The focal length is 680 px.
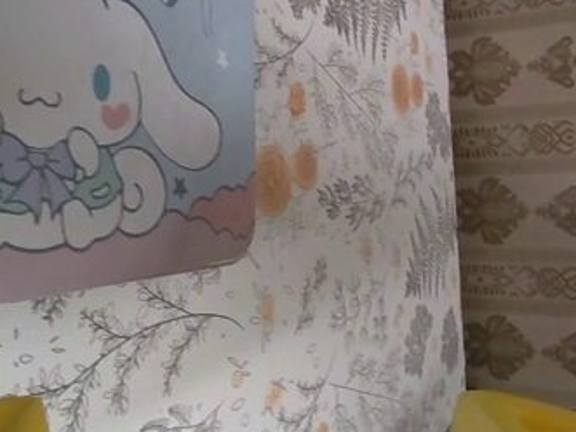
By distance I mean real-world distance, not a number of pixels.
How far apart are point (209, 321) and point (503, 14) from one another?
19.47 inches

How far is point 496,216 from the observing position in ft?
2.27

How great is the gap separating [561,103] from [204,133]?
552 millimetres

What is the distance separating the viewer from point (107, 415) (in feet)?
0.84

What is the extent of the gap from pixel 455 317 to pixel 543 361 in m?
0.11

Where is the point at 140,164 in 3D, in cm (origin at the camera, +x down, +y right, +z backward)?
(-1.2, -3.6, -16.1)

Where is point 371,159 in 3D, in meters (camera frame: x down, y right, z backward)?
(-0.041, 0.059, -0.486)

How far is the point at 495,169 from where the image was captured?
68.8 cm

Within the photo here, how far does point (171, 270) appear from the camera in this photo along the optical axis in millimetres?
172

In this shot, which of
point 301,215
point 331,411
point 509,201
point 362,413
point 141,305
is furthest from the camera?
point 509,201

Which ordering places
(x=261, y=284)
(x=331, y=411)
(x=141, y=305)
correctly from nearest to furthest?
(x=141, y=305) → (x=261, y=284) → (x=331, y=411)

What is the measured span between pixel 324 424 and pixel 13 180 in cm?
32.7

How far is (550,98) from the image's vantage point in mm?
655

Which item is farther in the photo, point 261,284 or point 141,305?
point 261,284

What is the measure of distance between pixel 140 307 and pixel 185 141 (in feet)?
0.38

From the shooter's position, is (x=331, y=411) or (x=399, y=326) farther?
(x=399, y=326)

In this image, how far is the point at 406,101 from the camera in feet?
1.81

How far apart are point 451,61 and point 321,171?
1.127ft

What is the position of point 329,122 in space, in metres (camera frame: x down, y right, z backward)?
(-0.059, 0.026, -0.426)

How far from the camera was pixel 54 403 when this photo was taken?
0.765 feet

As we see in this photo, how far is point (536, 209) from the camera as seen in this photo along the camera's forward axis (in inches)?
26.54

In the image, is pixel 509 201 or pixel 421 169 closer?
pixel 421 169

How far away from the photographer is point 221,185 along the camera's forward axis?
19.1cm
